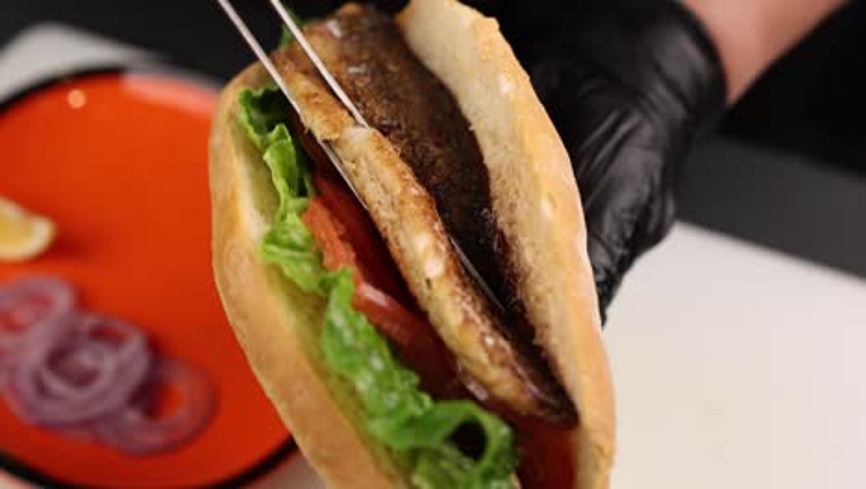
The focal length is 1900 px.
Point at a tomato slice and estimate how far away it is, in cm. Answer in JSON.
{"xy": [361, 236], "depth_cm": 63.0}
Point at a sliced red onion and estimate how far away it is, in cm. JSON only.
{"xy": [161, 428], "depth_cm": 77.3}
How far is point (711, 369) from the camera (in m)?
0.812
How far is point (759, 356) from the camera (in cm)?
82.0
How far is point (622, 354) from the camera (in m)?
0.816
